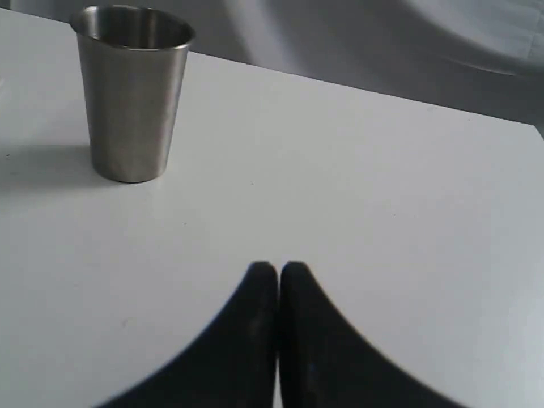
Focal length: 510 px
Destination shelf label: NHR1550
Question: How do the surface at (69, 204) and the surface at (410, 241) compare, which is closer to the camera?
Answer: The surface at (69, 204)

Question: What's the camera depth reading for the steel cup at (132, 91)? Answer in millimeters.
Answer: Approximately 375 millimetres

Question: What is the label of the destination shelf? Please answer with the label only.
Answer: NHR1550

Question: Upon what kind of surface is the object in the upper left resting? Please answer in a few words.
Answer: A plain white flat surface

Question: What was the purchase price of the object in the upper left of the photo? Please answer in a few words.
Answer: Cannot be determined from the photo

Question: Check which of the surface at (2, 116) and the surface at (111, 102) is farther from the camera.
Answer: The surface at (2, 116)

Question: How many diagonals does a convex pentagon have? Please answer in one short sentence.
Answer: A convex pentagon has five diagonals.

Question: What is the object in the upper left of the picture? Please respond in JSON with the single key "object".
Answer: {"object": "metal cup"}

